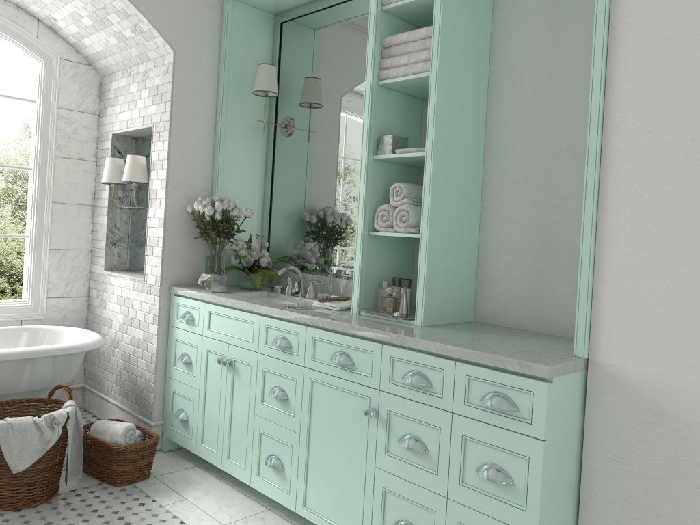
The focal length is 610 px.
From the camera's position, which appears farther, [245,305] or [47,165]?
[47,165]

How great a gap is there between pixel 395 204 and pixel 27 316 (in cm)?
320

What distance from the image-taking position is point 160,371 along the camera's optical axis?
13.7 feet

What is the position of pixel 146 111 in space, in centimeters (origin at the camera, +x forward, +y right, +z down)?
(438, -147, -91)

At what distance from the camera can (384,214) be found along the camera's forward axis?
10.6 feet

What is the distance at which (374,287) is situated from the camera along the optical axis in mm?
3363

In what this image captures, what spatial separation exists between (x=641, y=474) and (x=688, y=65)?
4.92ft

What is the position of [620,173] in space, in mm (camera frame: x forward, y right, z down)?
(2329, 1040, -242)

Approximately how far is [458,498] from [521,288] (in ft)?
3.62

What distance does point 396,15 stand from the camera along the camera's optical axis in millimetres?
3366

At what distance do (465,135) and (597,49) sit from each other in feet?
2.83

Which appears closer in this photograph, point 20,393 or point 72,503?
point 72,503

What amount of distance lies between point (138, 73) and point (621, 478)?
4.02 meters

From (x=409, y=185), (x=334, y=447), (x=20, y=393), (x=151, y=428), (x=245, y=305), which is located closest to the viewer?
(x=334, y=447)

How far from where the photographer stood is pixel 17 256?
9.26 m

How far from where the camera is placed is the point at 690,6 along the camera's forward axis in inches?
85.7

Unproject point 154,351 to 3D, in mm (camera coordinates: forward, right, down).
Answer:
(4159, -1345, 787)

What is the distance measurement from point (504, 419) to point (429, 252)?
3.05 feet

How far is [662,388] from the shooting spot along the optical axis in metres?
2.19

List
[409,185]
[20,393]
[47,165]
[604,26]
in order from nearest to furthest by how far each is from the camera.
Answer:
[604,26]
[409,185]
[20,393]
[47,165]

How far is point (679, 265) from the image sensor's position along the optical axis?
85.4 inches

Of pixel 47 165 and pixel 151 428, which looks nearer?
pixel 151 428

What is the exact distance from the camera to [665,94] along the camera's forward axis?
222 centimetres
